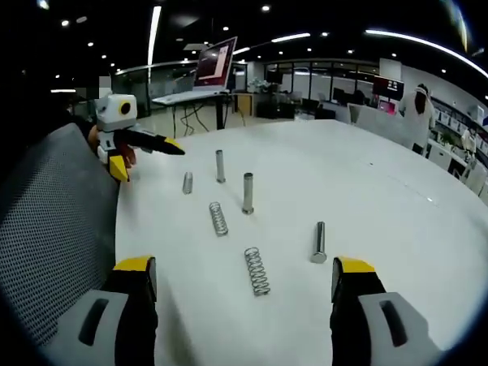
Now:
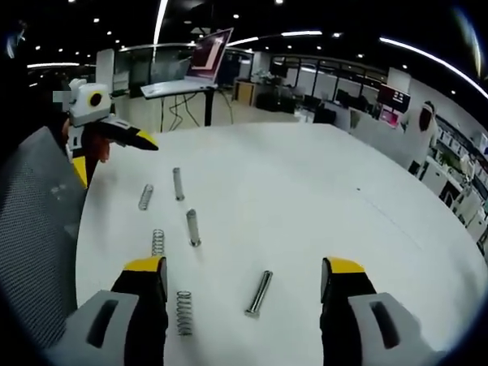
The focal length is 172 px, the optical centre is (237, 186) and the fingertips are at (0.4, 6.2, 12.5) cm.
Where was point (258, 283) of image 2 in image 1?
[315, 232]
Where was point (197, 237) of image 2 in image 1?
[250, 205]
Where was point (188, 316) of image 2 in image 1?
[261, 271]
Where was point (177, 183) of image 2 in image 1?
[219, 164]
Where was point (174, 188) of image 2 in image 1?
[216, 170]
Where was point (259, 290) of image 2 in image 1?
[318, 235]
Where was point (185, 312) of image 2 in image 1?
[257, 267]
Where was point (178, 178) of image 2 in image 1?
[220, 161]
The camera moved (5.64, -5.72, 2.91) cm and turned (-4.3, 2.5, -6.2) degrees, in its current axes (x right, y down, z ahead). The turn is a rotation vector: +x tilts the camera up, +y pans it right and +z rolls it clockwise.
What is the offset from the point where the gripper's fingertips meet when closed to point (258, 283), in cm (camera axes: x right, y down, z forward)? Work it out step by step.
Match in image 1: (315, 232)
Lens distortion: too large to triangulate
Depth ≈ 17.6 cm
Right of the camera ≈ 2.4 cm
Down from the camera ≈ 11.3 cm
From the fingertips = (right, down, depth) - fingertips = (2.4, 11.3, 17.6) - (0.4, 6.2, 12.5) = (2.0, 5.1, 5.1) cm
Between the fingers? no
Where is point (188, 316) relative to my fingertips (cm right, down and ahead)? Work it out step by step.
Match in image 1: (261, 271)
Lens distortion: too large to triangulate
Depth ≈ 13.5 cm
Right of the camera ≈ -5.1 cm
Down from the camera ≈ 13.5 cm
From the fingertips = (right, down, depth) - fingertips = (-5.1, 13.5, 13.5) - (0.4, 6.2, 12.5) = (-5.5, 7.3, 1.0) cm
Between the fingers? no
